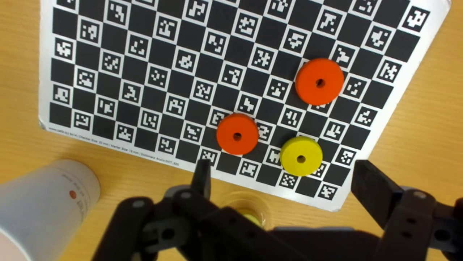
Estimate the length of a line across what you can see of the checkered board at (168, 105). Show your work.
Physical size ≈ 31.2 cm
Edges: (39, 105), (395, 105)
Size in pixels = 395 − 39 = 356 px
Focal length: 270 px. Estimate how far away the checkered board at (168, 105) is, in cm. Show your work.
Distance = focal length × physical size / size in pixels = 270 × 31.2 / 356 = 23.7 cm
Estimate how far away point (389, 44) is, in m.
0.206
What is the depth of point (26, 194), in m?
0.195
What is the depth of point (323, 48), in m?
0.210
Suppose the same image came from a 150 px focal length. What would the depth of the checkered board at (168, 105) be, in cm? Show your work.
Distance = focal length × physical size / size in pixels = 150 × 31.2 / 356 = 13.1 cm
